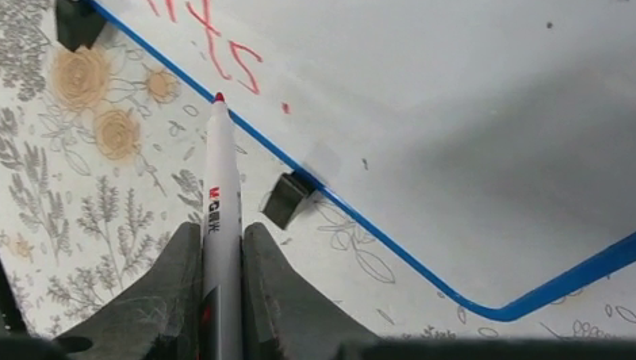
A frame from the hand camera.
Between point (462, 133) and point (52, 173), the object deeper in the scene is point (52, 173).
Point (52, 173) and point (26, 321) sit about 9.3cm from each other.
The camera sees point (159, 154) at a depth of 29.8cm.
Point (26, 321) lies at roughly 33.2cm from the camera.
